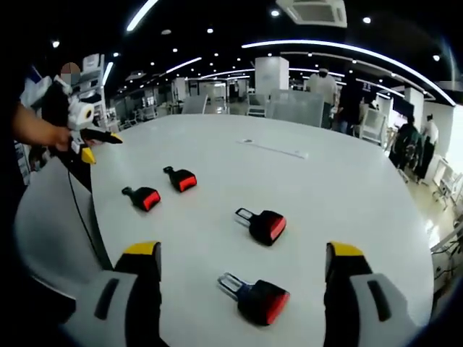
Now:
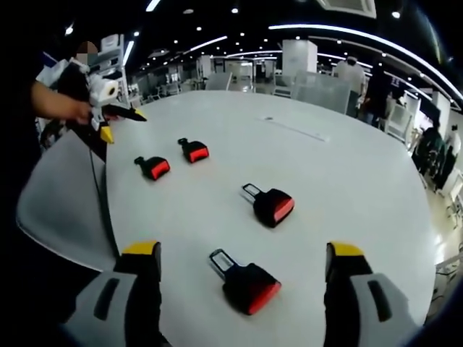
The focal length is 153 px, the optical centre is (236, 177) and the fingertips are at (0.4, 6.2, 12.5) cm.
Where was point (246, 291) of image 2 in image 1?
[259, 306]
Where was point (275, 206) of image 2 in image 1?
[270, 226]
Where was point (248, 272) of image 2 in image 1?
[258, 289]
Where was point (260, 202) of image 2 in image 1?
[255, 224]
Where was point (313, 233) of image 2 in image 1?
[308, 245]
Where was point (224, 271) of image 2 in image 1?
[235, 292]
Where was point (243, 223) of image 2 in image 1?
[241, 245]
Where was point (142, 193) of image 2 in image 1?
[135, 224]
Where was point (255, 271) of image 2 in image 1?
[263, 286]
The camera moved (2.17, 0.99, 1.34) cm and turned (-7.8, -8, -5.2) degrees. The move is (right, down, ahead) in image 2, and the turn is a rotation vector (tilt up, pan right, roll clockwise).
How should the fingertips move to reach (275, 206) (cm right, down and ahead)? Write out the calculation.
Same point in image 1: (270, 226)
Lens distortion: small
With the camera's turn undone = (270, 226) rotated by (7.8, 8, 5.2) degrees = (288, 209)
Shift in x = 288 − 275 = 13 px
Pixels from centre = 288 − 236 = 52 px
Depth = (focal length × move right − pixels from centre × move ahead) / shift = (153 × 2.17 − 52 × 1.34) / 13 = (332.01 − 69.68) / 13 = 262.33 / 13 = 20.2 cm
Right of the camera ≈ 5.4 cm
Down from the camera ≈ 4.0 cm
Offset = (right, down, depth) − fingertips = (5.4, 4.0, 20.2) − (0.4, 6.2, 12.5) = (5.0, -2.2, 7.7) cm
Between the fingers? no
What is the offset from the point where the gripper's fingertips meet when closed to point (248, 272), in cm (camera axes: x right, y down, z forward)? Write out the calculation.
Same point in image 1: (258, 289)
Lens distortion: significant, but it mostly cancels in the depth
With the camera's turn undone = (258, 289) rotated by (7.8, 8, 5.2) degrees = (269, 264)
Shift in x = 269 − 248 = 21 px
Pixels from centre = 269 − 236 = 33 px
Depth = (focal length × move right − pixels from centre × move ahead) / shift = (153 × 2.17 − 33 × 1.34) / 21 = (332.01 − 44.22) / 21 = 287.79 / 21 = 13.7 cm
Right of the camera ≈ 1.2 cm
Down from the camera ≈ 10.0 cm
Offset = (right, down, depth) − fingertips = (1.2, 10.0, 13.7) − (0.4, 6.2, 12.5) = (0.8, 3.8, 1.2) cm
Between the fingers? no
